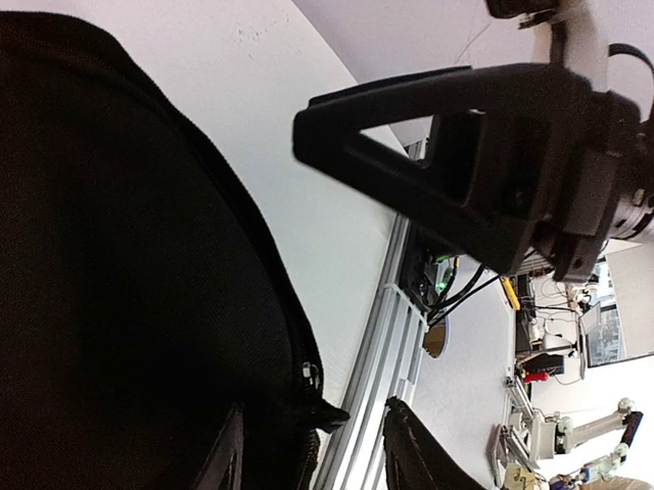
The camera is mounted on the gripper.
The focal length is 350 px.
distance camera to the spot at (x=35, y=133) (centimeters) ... 10
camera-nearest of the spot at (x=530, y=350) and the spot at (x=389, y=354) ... spot at (x=389, y=354)
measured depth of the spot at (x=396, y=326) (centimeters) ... 37
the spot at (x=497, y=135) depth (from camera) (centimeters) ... 8
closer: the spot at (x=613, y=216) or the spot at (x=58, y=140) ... spot at (x=613, y=216)
